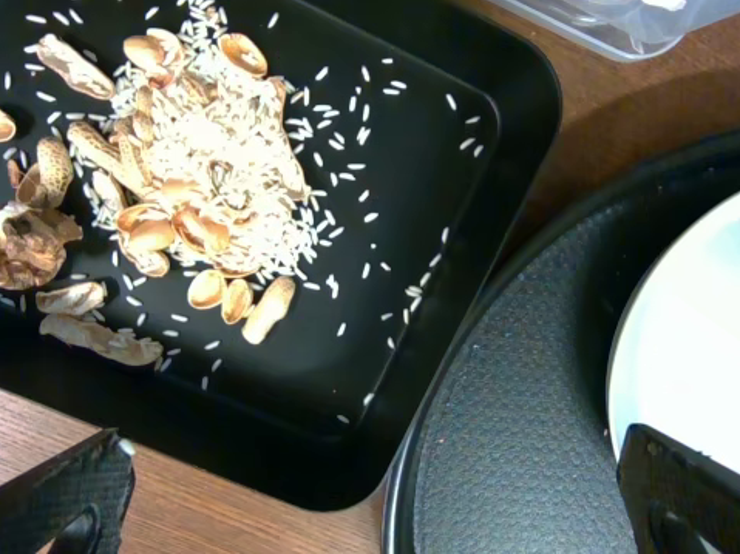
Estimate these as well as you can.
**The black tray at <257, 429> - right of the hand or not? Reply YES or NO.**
NO

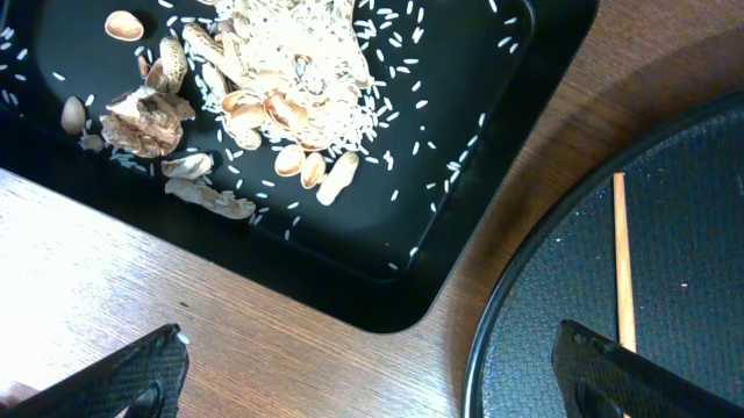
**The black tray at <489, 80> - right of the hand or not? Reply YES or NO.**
YES

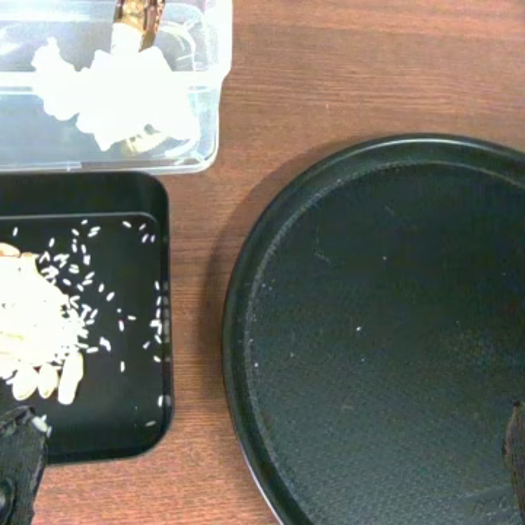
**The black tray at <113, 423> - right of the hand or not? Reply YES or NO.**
NO

